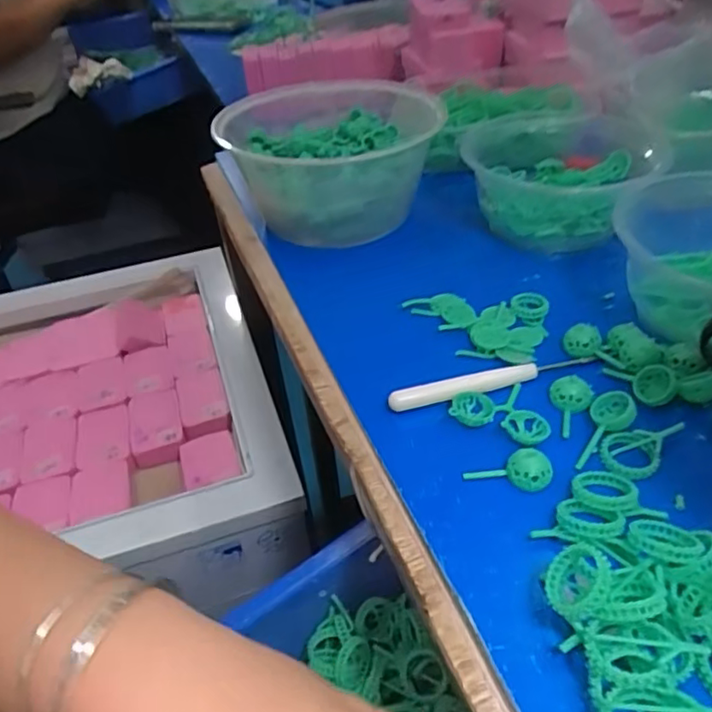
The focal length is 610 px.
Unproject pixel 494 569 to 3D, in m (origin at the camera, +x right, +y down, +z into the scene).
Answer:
(0.056, 0.087, 0.251)

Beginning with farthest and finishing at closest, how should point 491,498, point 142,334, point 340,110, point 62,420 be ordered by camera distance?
point 142,334, point 62,420, point 340,110, point 491,498

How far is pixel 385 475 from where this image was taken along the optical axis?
0.963ft

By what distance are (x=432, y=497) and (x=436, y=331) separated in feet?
0.399

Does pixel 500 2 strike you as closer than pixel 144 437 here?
No

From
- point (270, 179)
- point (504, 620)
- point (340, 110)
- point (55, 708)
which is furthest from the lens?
point (340, 110)

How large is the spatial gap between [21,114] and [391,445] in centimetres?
99.5

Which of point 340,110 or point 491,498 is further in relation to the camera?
point 340,110

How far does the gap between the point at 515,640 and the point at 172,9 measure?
1.066 meters

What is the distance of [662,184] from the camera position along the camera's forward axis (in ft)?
1.252

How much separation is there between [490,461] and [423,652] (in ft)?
0.406

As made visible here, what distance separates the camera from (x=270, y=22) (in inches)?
38.75

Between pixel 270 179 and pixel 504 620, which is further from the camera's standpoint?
pixel 270 179

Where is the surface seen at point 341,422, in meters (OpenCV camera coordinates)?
(-0.008, 0.035, 0.321)

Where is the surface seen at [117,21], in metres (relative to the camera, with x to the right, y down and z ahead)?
(-0.428, -0.599, 1.101)

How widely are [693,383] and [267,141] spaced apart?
13.35 inches

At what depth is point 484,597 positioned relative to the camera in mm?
243

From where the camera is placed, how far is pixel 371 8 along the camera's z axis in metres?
0.806

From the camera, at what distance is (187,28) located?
0.993 metres

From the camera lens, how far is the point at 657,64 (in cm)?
45.7

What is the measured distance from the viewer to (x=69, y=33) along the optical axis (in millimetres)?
1271

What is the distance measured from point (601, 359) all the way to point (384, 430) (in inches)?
5.00

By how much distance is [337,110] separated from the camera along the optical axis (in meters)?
0.518
